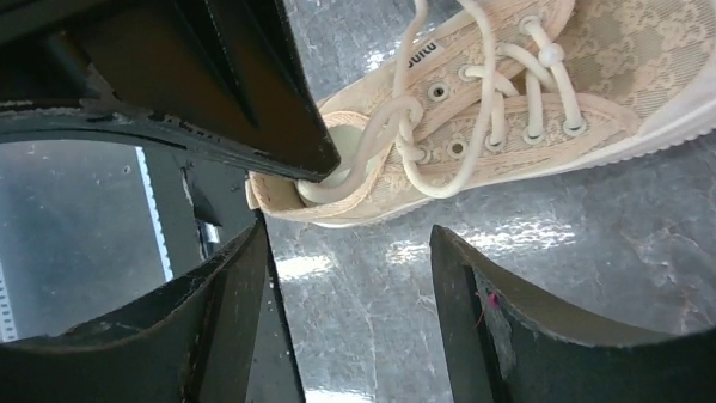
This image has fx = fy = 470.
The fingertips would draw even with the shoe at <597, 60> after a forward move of 8.5 cm.
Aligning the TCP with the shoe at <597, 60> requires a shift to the right.
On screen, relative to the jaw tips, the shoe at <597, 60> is higher.
